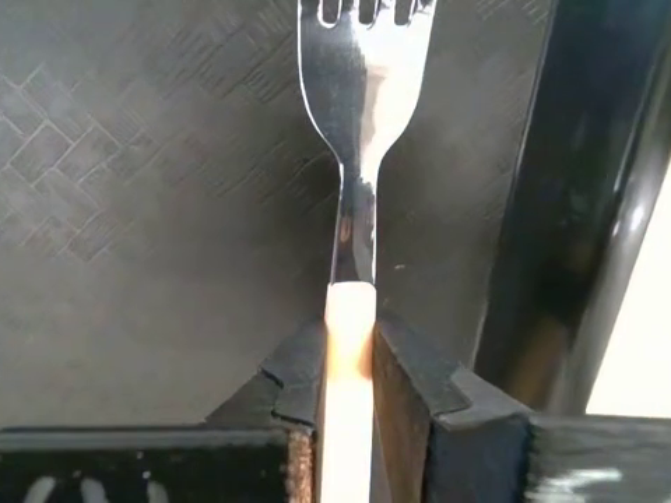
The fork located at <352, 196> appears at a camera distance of 0.093m.
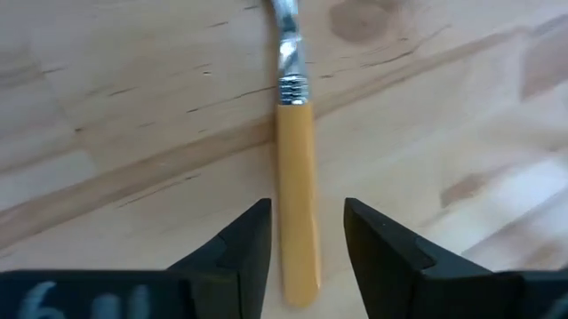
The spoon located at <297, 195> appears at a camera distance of 0.119m.
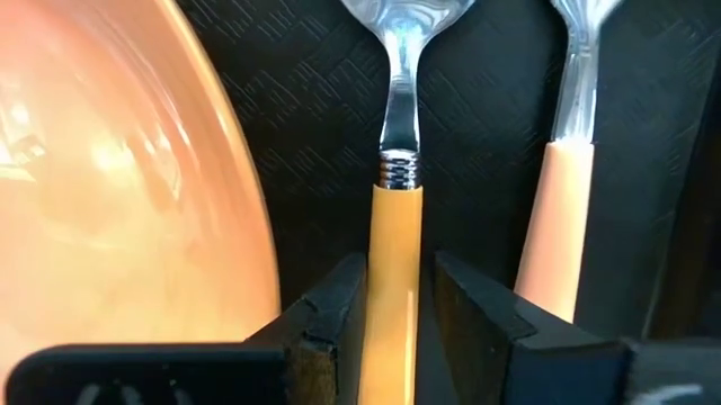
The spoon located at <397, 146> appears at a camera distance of 0.101m.
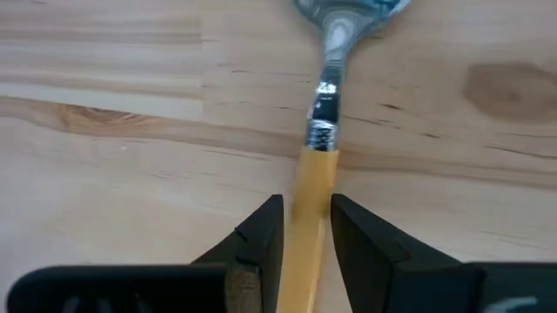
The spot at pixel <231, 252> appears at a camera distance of 0.062m.
